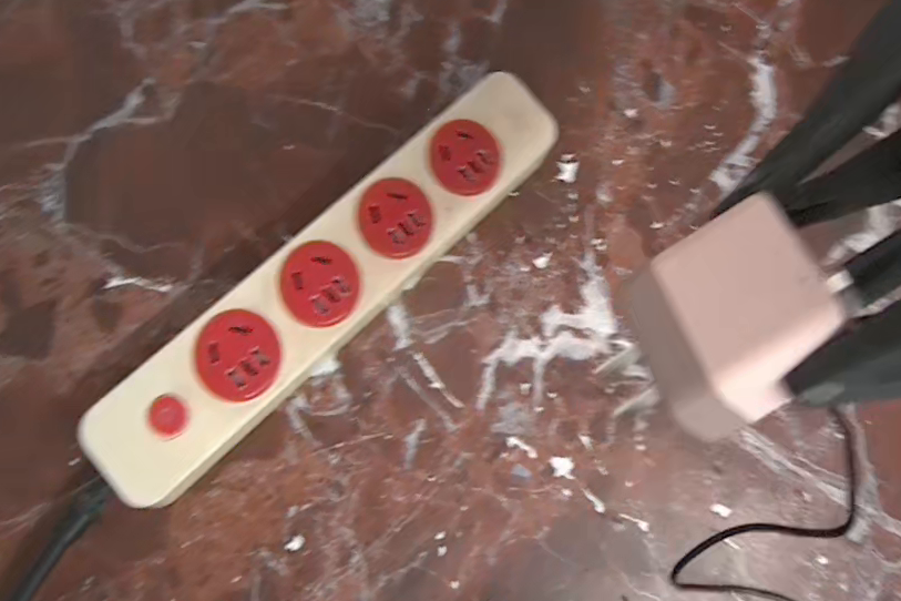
Before grasping, the arm should get the pink plug adapter seen at column 731, row 305 into the image centre. Should the camera yaw left or right?
right

Of the pink plug adapter seen at column 731, row 305 or the beige power strip seen at column 228, row 369, which one would someone be wrong to call the one on the right in this photo?
the beige power strip

